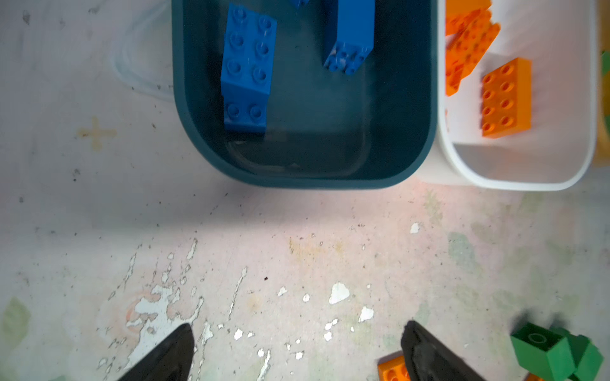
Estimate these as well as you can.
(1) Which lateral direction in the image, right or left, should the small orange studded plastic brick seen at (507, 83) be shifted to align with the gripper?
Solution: Left
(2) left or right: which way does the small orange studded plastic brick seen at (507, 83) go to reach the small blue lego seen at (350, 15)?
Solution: Left
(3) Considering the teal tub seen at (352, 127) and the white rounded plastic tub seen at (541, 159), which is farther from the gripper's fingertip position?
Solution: The white rounded plastic tub
